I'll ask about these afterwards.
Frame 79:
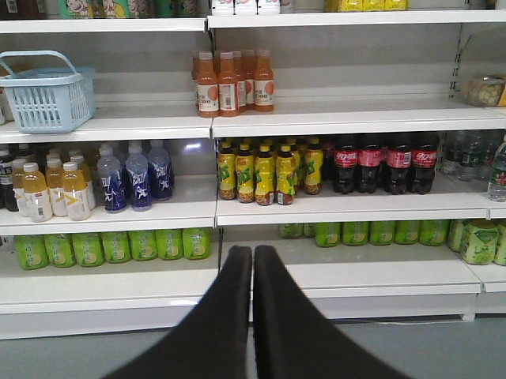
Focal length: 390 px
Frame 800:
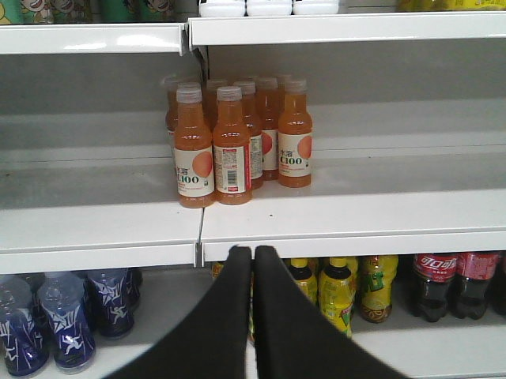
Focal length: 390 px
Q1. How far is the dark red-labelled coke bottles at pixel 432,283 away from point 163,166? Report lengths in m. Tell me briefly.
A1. My estimate is 0.60m.

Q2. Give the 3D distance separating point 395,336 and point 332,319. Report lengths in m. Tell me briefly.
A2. It's about 0.17m.

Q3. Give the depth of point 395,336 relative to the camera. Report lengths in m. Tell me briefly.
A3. Close to 0.78m.

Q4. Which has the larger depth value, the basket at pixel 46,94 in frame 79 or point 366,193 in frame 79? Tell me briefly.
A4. Point 366,193 in frame 79 is further.

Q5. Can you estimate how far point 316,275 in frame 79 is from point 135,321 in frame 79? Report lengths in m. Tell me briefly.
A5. Best guess: 0.64m.

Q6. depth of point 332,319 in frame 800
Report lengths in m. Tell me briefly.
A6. Estimated at 0.70m.

